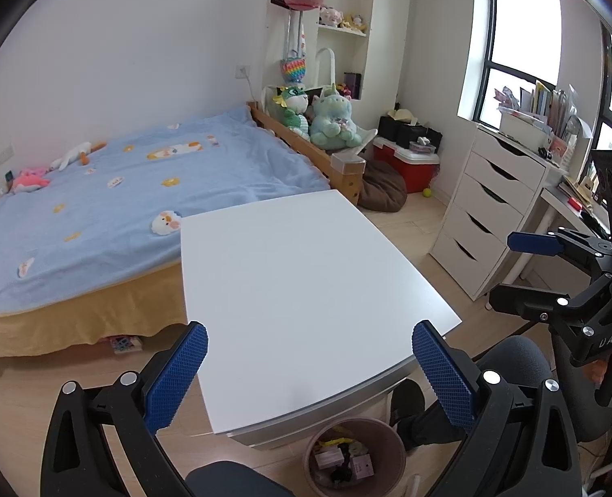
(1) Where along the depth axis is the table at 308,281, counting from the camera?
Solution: Somewhere near 345 mm.
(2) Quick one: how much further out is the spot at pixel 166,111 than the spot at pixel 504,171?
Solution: by 489 mm
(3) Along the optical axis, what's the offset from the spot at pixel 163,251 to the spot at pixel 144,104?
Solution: by 576 mm
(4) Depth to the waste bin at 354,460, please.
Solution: 441 mm or so.
